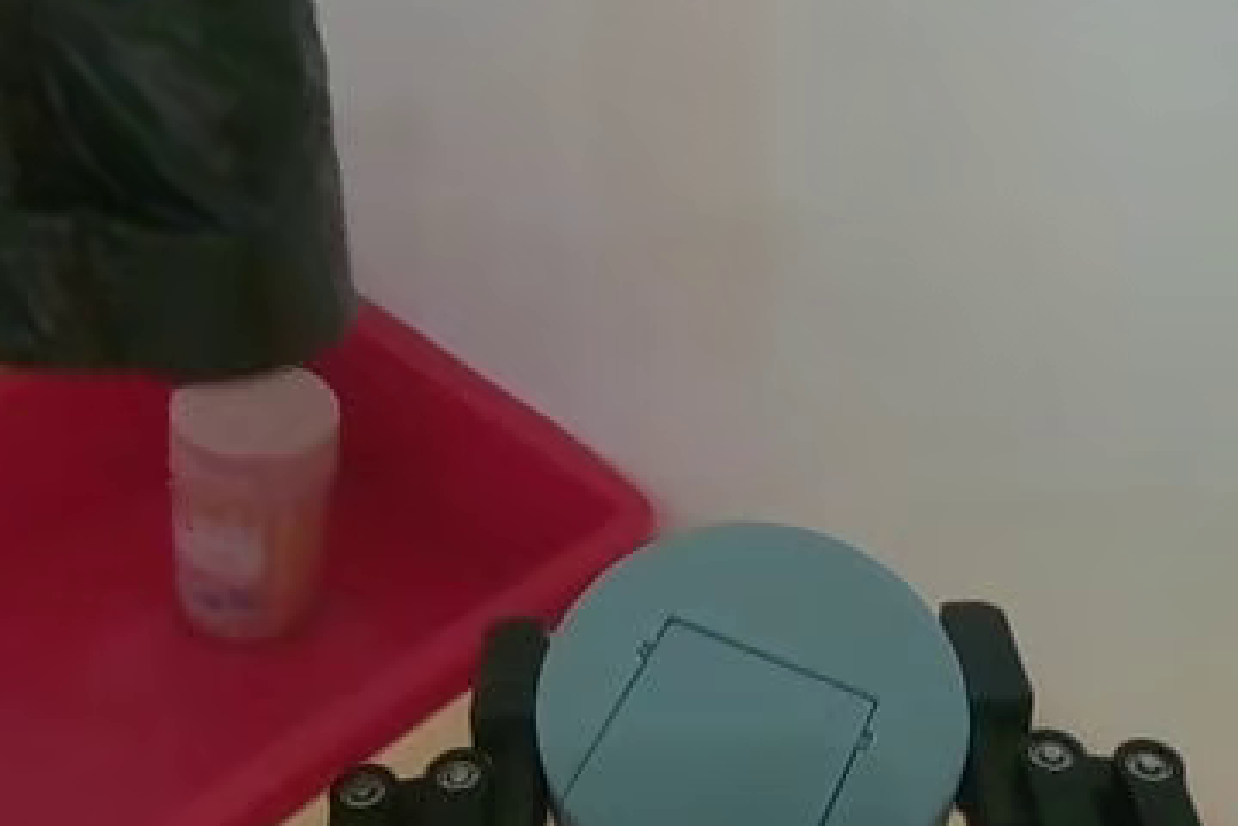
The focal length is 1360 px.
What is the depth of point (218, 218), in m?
0.226
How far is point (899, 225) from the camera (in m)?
0.364
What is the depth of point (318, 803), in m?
0.297
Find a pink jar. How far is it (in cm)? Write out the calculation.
Position in the image: (249, 438)
Opposite edges: (173, 505), (324, 505)
Span in pixels = 324 - 173 = 151 px
True span ≈ 4.3 cm
Depth = focal length × true span / span in pixels = 1360 × 4.3 / 151 = 38.7 cm
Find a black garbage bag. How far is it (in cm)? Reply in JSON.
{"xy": [125, 70], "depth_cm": 21.7}
